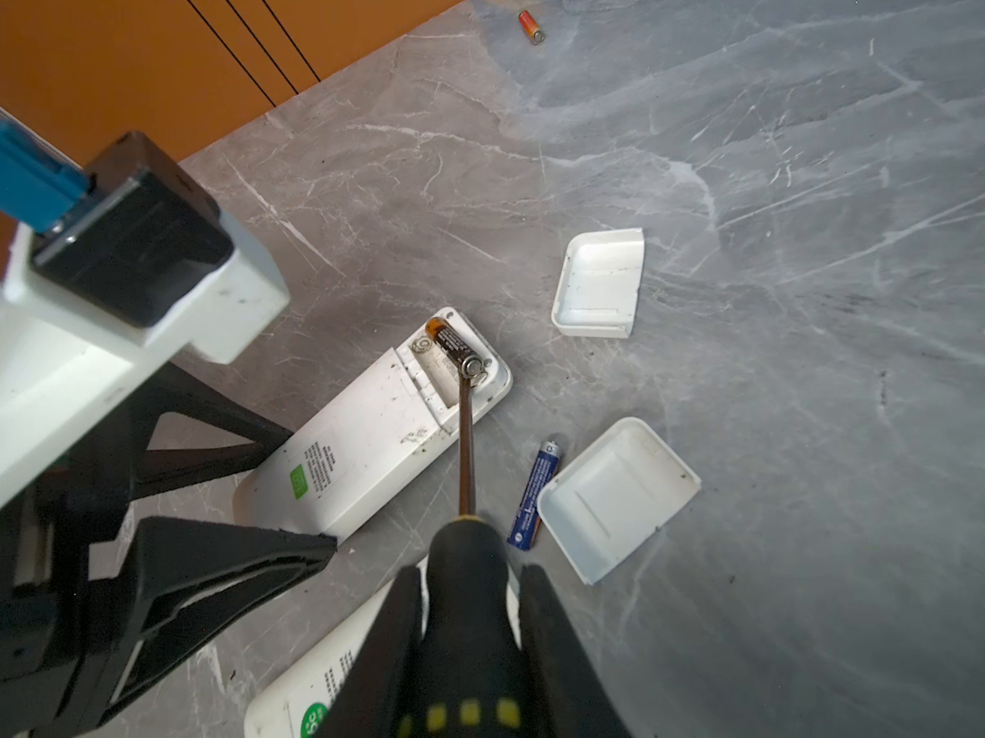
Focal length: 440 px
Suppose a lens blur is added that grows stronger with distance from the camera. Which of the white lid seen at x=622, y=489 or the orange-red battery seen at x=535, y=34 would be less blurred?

The white lid

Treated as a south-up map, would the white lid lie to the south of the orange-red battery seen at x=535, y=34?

No

